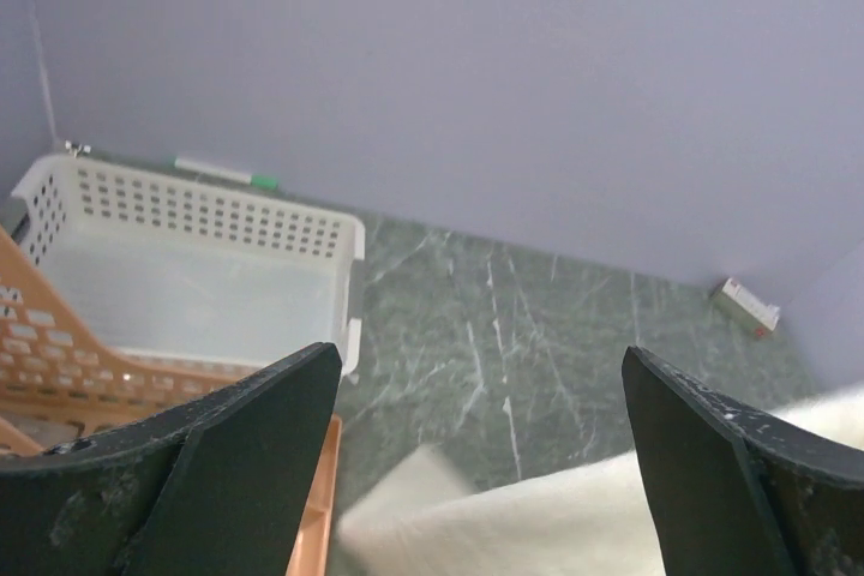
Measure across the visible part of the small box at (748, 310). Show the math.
Actual size: about 12.1 cm
Opposite edges: (714, 289), (775, 327)
Size in pixels = sqrt((775 - 714)^2 + (327 - 289)^2) = 72 px
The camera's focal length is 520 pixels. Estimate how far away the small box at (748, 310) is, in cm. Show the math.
Depth = focal length * actual size / size in pixels = 520 * 12.1 / 72 = 87.4 cm
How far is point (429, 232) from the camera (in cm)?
74.4
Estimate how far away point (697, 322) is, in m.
0.873
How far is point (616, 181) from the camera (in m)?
0.749
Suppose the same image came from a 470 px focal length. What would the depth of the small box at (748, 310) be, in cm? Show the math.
Depth = focal length * actual size / size in pixels = 470 * 12.1 / 72 = 79.0 cm
